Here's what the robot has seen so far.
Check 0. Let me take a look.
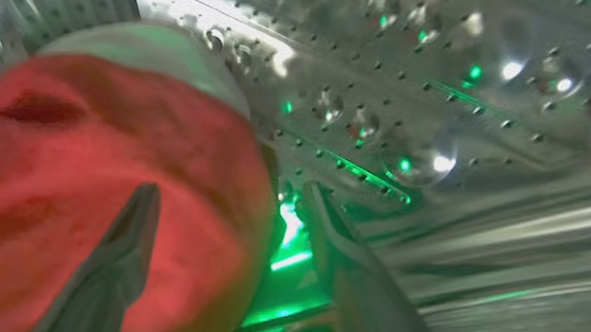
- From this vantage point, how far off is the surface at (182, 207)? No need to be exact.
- 0.17 meters
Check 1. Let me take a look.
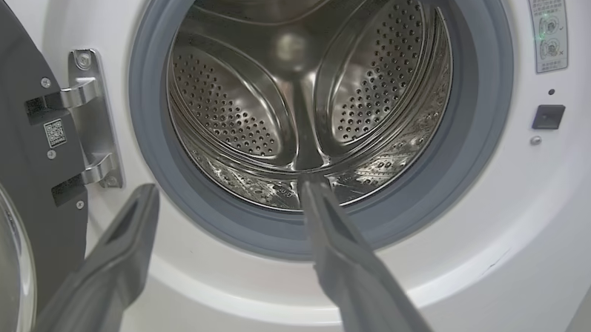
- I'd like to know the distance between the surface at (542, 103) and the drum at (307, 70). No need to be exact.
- 0.42 meters
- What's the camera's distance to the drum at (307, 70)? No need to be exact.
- 0.70 meters
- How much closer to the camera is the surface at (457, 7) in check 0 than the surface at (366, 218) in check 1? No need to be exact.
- 0.21 meters
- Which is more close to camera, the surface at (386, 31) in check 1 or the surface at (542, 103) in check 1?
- the surface at (542, 103) in check 1
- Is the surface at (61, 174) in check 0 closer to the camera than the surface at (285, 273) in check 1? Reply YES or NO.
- YES
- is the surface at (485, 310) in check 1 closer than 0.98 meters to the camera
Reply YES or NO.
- YES
